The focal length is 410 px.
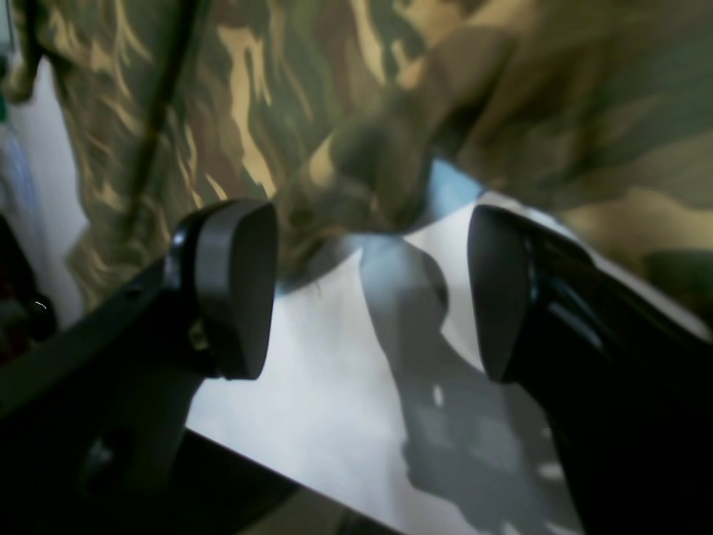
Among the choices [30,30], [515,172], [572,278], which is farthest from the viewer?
[30,30]

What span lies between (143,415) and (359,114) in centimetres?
9.4

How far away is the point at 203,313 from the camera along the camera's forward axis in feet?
0.27

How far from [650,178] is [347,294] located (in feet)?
0.33

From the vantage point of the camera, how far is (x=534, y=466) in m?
0.11

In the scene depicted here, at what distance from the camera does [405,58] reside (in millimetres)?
113

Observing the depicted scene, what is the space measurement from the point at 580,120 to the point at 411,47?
0.05 m

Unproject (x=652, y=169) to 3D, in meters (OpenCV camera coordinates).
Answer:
(0.059, -0.020, 0.079)

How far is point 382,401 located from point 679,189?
0.361 feet

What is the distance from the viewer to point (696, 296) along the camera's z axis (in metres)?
0.08

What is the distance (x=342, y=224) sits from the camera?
140mm

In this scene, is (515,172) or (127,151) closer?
(515,172)

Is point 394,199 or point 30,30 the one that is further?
point 30,30

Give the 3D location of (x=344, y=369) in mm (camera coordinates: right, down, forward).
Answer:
(-4, 40, 160)

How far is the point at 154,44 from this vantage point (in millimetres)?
194

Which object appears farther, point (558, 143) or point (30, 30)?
point (30, 30)

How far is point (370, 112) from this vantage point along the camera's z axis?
0.12 meters

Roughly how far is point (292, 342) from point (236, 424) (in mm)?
95

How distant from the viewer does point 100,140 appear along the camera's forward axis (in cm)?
29.8

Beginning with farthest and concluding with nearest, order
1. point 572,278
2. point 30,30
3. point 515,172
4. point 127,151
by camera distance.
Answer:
point 30,30
point 127,151
point 515,172
point 572,278

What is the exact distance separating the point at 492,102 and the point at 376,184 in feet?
0.13

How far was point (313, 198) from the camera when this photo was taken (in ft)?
0.45

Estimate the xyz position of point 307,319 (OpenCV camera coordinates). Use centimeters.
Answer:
(-2.0, 2.2, 17.1)
